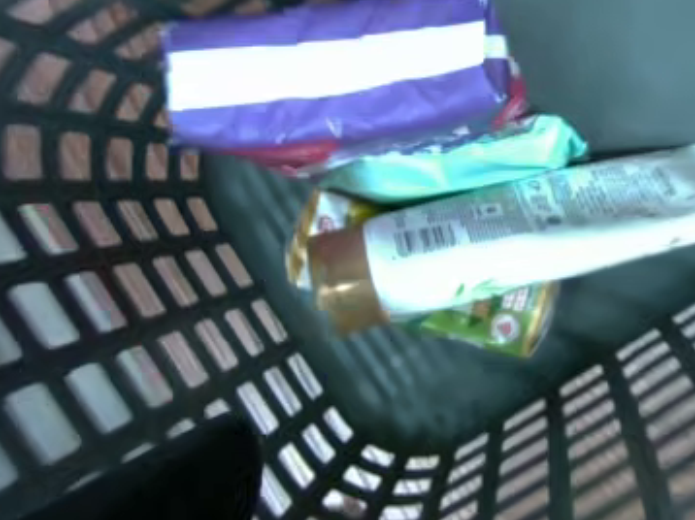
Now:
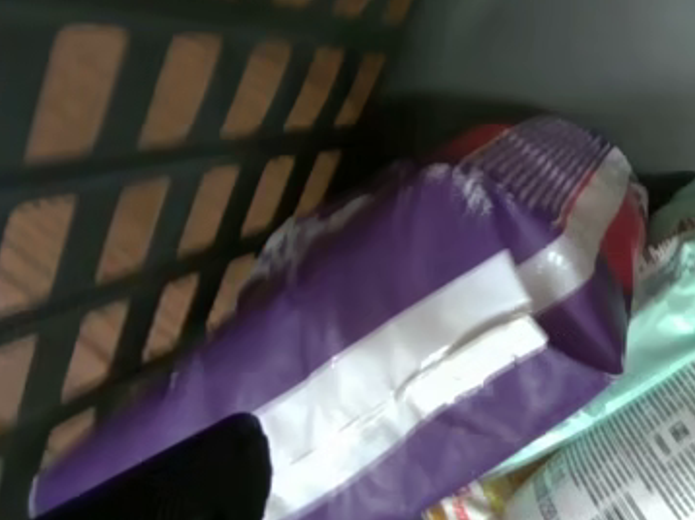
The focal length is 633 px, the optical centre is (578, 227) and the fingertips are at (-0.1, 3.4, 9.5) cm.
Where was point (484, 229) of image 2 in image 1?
[480, 11]
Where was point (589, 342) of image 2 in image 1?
[496, 80]
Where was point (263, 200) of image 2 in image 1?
out of view
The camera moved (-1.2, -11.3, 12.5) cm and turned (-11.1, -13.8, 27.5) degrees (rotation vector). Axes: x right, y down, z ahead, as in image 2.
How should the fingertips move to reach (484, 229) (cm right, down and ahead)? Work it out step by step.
Same point in image 1: (480, 11)
Lens distortion: small
Corrected for the turn = (480, 11) rotated by (11.1, 13.8, -27.5) degrees = (503, -85)
Disparity in y = -85 - 229 = -314 px
Pixels from centre = -85 - 227 = -312 px
Depth = (focal length × move down - pixels from centre × move ahead) / disparity = (633 × (-11.3) - (-312) × 12.5) / (-314) = (-7152.9 - (-3900)) / (-314) = -3252.9 / (-314) = 10.4 cm
Right of the camera = (x - centre x) × depth / focal length = (484 - 578) × 10.4 / 633 = -1.5 cm
Down from the camera = (y - centre y) × depth / focal length = (229 - 227) × 10.4 / 633 = 0.0 cm
Offset = (right, down, depth) - fingertips = (-1.5, 0.0, 10.4) - (-0.1, 3.4, 9.5) = (-1.4, -3.4, 0.9) cm
Between the fingers? no
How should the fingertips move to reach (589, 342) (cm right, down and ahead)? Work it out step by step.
Same point in image 1: (496, 80)
Lens distortion: small
Corrected for the turn = (496, 80) rotated by (11.1, 13.8, -27.5) degrees = (552, -27)
Disparity in y = -27 - 342 = -369 px
Pixels from centre = -27 - 227 = -254 px
Depth = (focal length × move down - pixels from centre × move ahead) / disparity = (633 × (-11.3) - (-254) × 12.5) / (-369) = (-7152.9 - (-3175)) / (-369) = -3977.9 / (-369) = 10.8 cm
Right of the camera = (x - centre x) × depth / focal length = (589 - 578) × 10.8 / 633 = 0.2 cm
Down from the camera = (y - centre y) × depth / focal length = (342 - 227) × 10.8 / 633 = 2.0 cm
Offset = (right, down, depth) - fingertips = (0.2, 2.0, 10.8) - (-0.1, 3.4, 9.5) = (0.3, -1.4, 1.3) cm
Between the fingers? no
